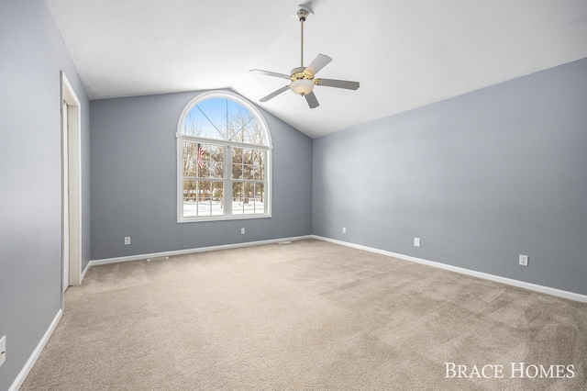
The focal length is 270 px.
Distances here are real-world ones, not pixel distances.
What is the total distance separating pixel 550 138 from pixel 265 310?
3617mm

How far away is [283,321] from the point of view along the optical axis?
2357 millimetres

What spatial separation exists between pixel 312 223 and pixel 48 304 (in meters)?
5.08

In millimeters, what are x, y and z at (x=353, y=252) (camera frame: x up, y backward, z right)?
(-1052, -5000, 1102)

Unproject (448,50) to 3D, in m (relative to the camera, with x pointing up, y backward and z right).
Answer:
(1.65, -3.09, 1.75)

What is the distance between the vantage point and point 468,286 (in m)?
3.24

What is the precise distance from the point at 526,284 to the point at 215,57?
4809 millimetres

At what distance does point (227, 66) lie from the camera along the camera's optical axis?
411 centimetres

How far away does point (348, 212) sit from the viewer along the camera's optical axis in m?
5.65

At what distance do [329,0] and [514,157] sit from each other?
2834 millimetres

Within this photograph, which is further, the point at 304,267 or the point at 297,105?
the point at 297,105

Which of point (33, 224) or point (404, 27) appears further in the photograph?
point (404, 27)

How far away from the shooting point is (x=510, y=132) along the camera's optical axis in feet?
11.0

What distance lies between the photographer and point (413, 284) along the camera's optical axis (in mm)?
3305

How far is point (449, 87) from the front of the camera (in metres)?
3.73

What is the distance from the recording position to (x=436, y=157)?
4125 mm

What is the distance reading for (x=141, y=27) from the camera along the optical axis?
105 inches

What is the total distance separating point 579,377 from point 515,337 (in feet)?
1.50

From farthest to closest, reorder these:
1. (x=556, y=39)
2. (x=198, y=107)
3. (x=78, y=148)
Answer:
(x=198, y=107)
(x=78, y=148)
(x=556, y=39)

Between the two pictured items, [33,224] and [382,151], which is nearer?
[33,224]

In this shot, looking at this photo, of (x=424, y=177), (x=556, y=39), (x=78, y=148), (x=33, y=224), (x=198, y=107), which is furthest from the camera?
(x=198, y=107)

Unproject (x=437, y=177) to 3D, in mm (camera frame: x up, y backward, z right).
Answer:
(270, -4121, 2170)

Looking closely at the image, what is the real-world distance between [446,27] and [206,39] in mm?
2620
